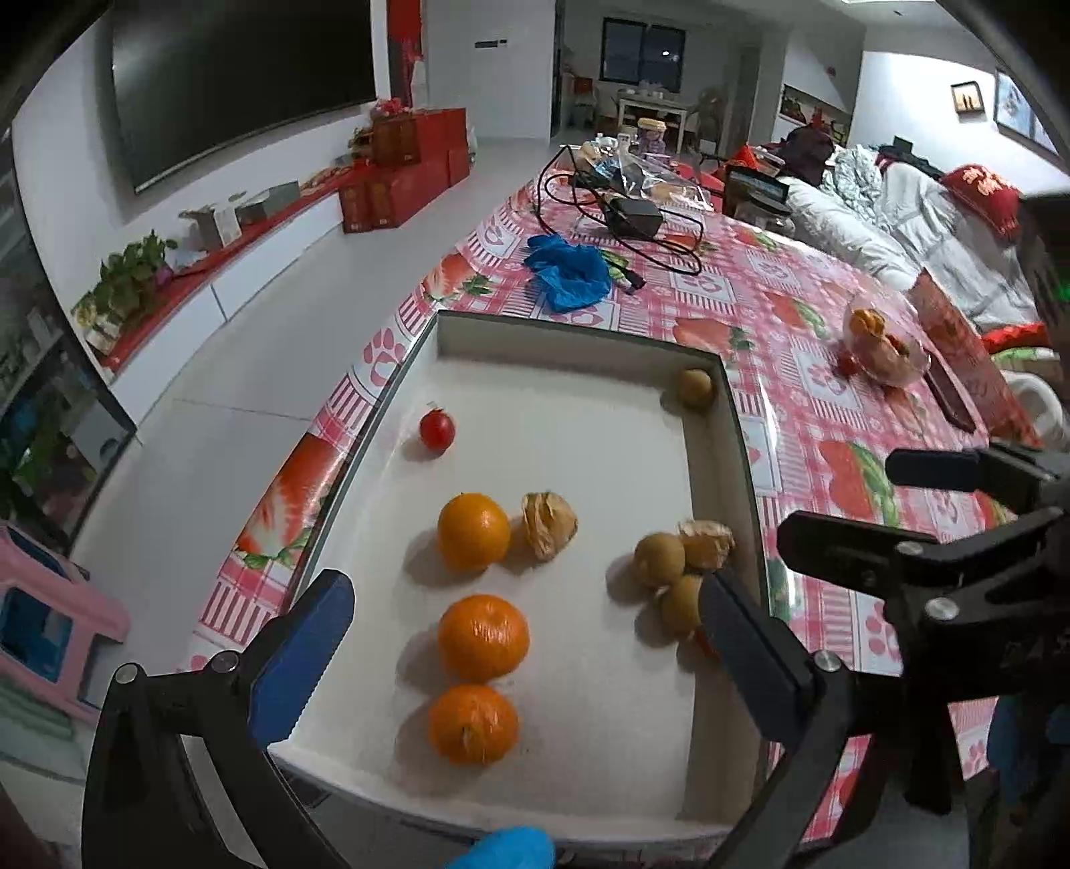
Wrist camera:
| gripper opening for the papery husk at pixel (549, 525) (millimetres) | 27 |
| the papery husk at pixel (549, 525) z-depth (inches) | 7 |
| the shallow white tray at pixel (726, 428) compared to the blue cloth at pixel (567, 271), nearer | shallow white tray |
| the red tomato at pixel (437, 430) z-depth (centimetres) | 23 |
